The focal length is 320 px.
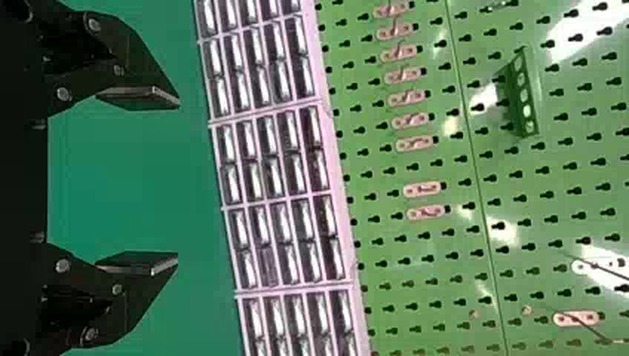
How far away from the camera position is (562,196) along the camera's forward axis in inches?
24.81

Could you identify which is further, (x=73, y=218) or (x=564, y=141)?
(x=564, y=141)

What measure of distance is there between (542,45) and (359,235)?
0.54 m

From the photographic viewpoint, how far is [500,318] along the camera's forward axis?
0.65 metres

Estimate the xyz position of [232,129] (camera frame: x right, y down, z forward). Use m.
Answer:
(-0.159, -0.097, 0.606)

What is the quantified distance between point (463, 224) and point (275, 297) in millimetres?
411

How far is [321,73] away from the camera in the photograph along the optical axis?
25.92 inches

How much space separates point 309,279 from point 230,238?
0.550 ft

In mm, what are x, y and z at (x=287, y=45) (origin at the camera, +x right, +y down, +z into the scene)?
(-53, -247, 581)

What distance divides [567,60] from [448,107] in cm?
23.8

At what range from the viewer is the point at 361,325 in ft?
2.23

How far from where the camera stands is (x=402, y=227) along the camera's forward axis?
0.69m

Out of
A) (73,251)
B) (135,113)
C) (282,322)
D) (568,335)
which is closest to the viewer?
(73,251)

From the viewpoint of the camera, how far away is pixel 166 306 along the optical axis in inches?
16.70

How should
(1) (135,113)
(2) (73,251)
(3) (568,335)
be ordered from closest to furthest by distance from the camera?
(2) (73,251)
(1) (135,113)
(3) (568,335)

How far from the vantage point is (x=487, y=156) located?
0.66 metres

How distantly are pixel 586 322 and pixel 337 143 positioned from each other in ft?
2.01

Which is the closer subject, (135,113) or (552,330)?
(135,113)

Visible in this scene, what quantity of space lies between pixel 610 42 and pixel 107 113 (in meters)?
0.87

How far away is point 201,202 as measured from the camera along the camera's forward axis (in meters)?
0.55

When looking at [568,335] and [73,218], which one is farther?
[568,335]

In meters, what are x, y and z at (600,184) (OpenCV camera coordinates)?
(0.554, 0.007, 0.618)

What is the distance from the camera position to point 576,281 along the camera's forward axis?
626 millimetres
